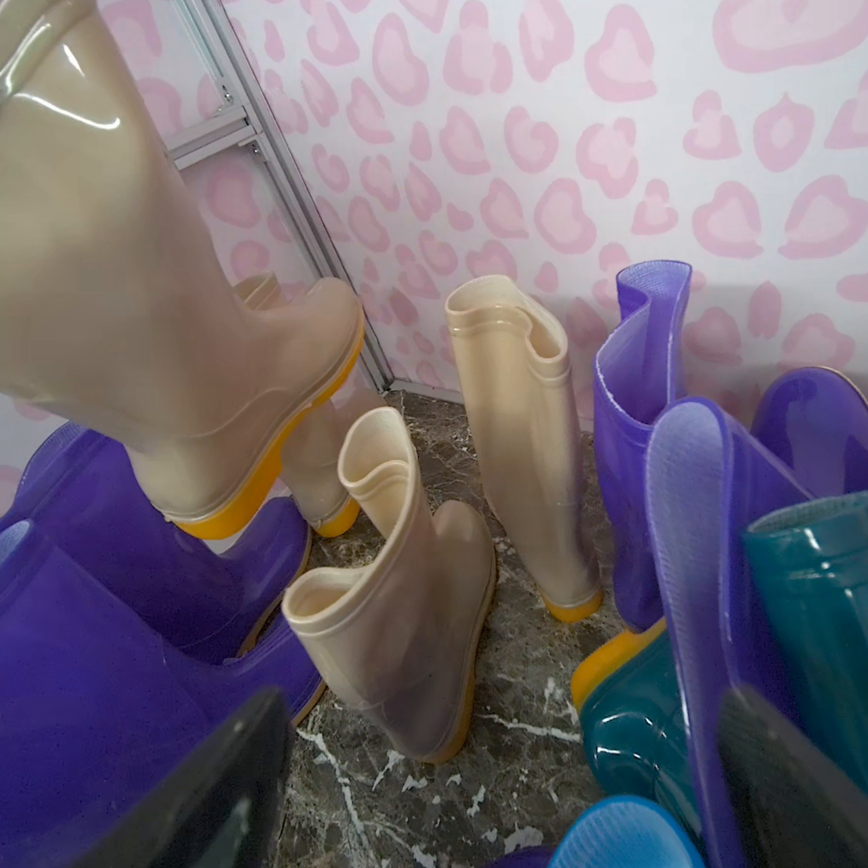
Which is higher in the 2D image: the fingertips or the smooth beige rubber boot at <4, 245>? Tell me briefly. The smooth beige rubber boot at <4, 245> is higher in the 2D image.
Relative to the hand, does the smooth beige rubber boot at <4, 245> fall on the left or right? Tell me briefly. Left, as far as I can tell.
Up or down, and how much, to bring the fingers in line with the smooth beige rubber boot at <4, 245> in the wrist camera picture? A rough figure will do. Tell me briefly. Estimate: 6 centimeters up.
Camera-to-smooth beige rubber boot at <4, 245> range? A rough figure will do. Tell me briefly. Close to 22 centimeters.
